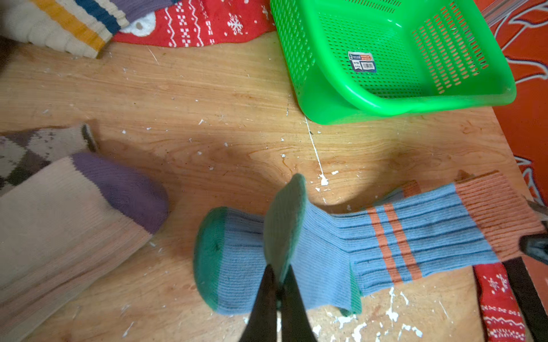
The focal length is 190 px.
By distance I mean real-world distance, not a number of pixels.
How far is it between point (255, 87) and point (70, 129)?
0.170 meters

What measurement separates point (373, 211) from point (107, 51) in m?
0.309

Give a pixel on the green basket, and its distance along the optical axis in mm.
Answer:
(323, 103), 199 mm

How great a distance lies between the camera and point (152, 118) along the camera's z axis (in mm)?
179

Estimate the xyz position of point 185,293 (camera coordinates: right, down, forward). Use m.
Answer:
(-0.072, 0.095, 0.151)

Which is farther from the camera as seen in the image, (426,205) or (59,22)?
(426,205)

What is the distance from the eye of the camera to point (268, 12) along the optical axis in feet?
0.844

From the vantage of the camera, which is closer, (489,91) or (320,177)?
(320,177)

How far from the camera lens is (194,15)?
21.4 cm

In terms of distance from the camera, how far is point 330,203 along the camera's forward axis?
22.5 cm

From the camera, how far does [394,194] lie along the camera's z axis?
10.06 inches

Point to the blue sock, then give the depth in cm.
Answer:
(421, 233), 20.3 cm

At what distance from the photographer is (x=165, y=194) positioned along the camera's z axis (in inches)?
5.85

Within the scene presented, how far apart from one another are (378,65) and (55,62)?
41.0 cm

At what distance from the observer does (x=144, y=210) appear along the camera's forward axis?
0.144 m

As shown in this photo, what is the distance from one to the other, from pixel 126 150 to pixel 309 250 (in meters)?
0.177

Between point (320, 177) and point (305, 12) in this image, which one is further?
point (320, 177)

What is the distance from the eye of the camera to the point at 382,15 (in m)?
0.368

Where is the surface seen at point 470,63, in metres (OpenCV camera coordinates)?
(0.331, -0.164, 0.328)
